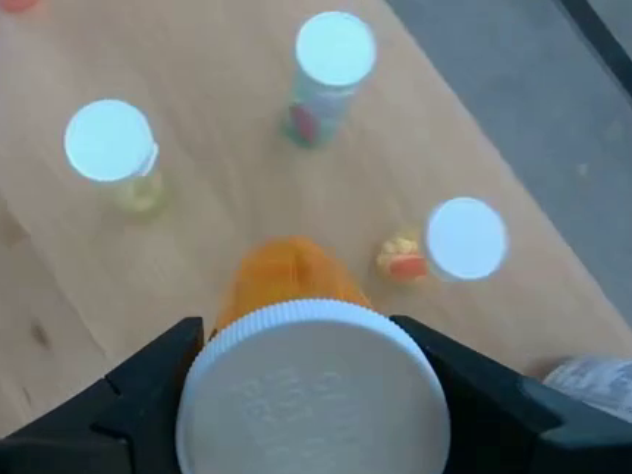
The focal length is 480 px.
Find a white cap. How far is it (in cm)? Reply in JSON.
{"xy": [313, 417], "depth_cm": 7.2}
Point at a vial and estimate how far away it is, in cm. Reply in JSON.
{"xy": [110, 146], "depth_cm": 14.1}
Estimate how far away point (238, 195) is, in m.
0.205
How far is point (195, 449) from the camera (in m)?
0.073
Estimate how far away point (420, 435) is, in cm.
7.4
